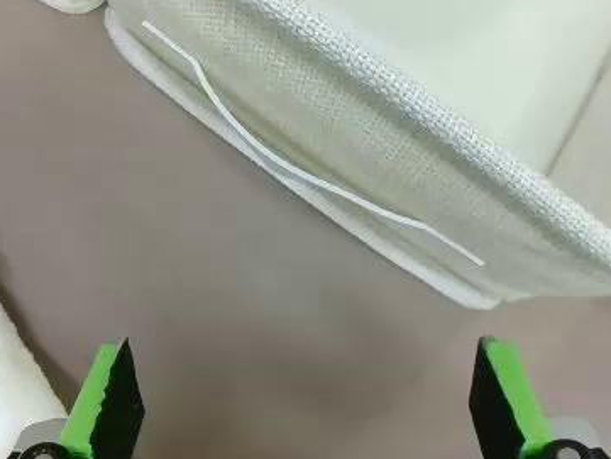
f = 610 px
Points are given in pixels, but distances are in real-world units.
Measured point to point, the point at [222, 209] and the point at [55, 166] are 3 in apart.
The point at [533, 304] lies at a distance from the point at [525, 132] of about 3 in.
The distance of the point at [151, 427] from the point at [307, 364] is about 3 in.
The z-distance from the camera to the point at [222, 209] is 10 in.
